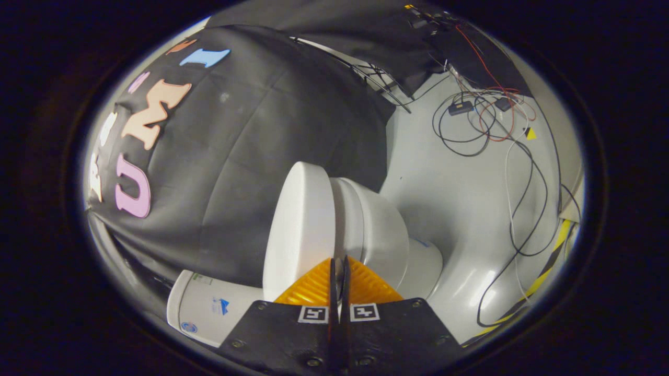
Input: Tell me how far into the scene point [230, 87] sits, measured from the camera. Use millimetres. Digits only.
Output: 466
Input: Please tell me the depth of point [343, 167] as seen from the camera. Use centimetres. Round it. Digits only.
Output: 74
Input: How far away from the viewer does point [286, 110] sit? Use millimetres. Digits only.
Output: 585
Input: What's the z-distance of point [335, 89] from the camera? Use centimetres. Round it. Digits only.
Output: 66
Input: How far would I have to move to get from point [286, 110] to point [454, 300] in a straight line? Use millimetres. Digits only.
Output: 998
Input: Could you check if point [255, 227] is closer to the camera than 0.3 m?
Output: no
